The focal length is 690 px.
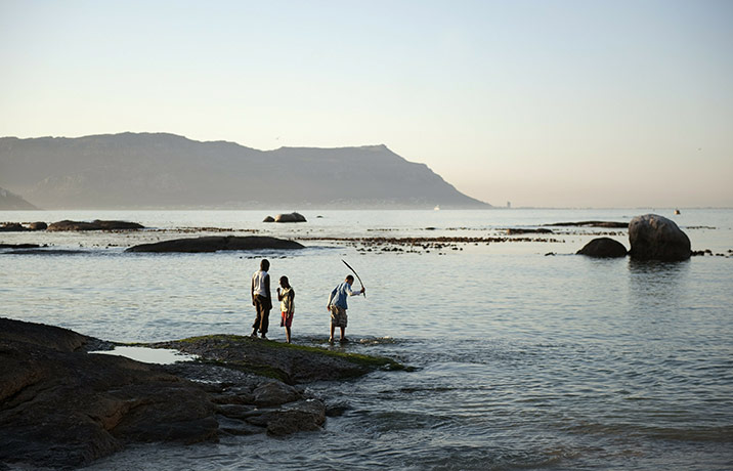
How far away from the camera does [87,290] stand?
33781mm

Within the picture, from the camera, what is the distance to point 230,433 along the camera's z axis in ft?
37.6

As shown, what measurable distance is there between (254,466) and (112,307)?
19.4 m

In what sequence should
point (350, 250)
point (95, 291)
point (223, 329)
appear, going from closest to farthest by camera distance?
1. point (223, 329)
2. point (95, 291)
3. point (350, 250)

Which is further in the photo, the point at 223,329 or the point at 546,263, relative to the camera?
the point at 546,263

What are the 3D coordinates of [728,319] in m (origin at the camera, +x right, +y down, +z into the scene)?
(12.97, 3.03, 24.59)

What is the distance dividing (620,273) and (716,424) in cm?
3165

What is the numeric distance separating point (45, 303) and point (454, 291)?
18.6 m

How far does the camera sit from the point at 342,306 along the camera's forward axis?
1983 centimetres

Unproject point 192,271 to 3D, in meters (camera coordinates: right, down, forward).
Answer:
(-11.15, 2.33, 44.09)

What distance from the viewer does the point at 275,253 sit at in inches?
2424

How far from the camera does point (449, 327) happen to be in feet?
75.3

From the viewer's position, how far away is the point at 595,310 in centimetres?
2736

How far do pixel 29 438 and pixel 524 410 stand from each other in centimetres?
860

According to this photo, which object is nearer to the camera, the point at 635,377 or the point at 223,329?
the point at 635,377

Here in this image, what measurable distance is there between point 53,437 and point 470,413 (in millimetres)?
7222

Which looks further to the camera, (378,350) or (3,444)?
(378,350)

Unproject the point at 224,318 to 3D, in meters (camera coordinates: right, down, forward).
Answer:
(-5.10, 3.00, 24.70)

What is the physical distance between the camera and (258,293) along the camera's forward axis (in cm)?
1886

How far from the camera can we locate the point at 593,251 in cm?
5734

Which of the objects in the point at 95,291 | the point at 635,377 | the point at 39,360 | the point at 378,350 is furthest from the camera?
the point at 95,291

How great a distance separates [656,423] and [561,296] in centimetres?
1968

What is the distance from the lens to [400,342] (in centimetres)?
2005
